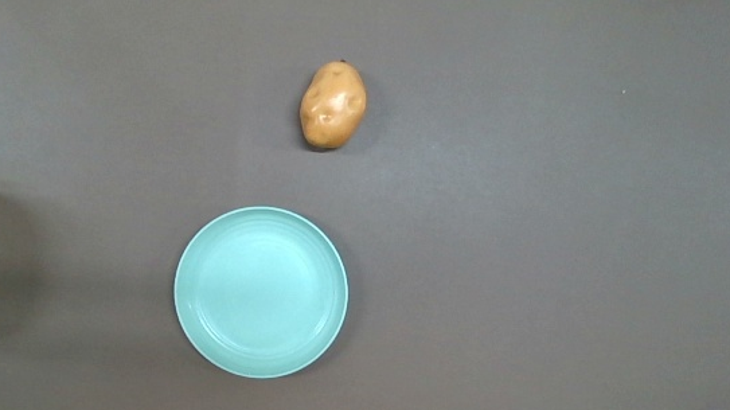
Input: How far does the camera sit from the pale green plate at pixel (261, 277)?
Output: About 60.5 cm
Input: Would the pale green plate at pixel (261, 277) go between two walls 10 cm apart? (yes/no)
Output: No
